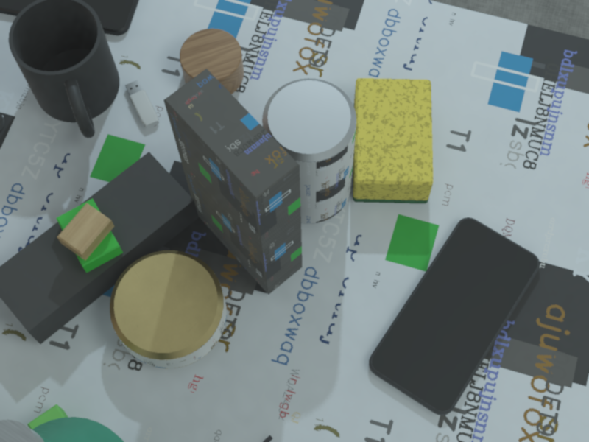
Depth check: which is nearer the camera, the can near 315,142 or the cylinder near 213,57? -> can
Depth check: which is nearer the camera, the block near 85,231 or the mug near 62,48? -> block
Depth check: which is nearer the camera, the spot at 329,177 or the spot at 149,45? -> spot at 329,177
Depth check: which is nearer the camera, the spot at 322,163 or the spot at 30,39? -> spot at 322,163
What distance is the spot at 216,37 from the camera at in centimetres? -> 81.0
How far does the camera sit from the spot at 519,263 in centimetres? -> 75.5
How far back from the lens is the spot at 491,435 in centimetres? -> 71.4
